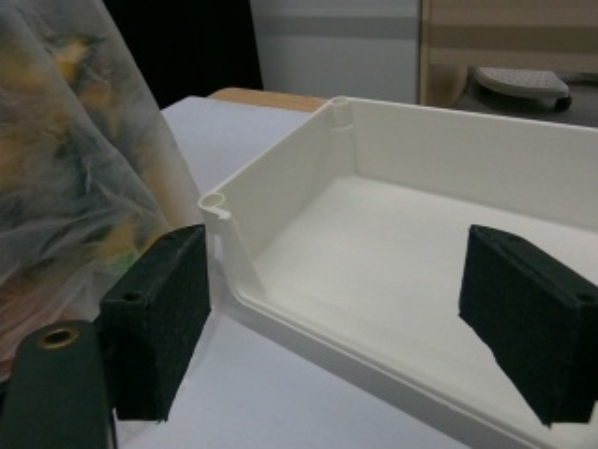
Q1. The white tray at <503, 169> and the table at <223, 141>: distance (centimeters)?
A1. approx 34.1 cm

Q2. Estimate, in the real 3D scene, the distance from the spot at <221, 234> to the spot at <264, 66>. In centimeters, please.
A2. ~165.9 cm

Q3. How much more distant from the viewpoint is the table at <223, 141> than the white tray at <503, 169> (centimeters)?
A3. 20.5 cm, approximately.

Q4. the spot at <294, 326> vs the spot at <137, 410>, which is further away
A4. The farther one is the spot at <294, 326>.

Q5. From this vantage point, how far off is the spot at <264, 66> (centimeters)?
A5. Depth: 177.0 cm.

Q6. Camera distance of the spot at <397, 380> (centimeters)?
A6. It's about 23.5 cm away.

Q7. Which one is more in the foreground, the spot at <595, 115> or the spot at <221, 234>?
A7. Looks like the spot at <221, 234>.

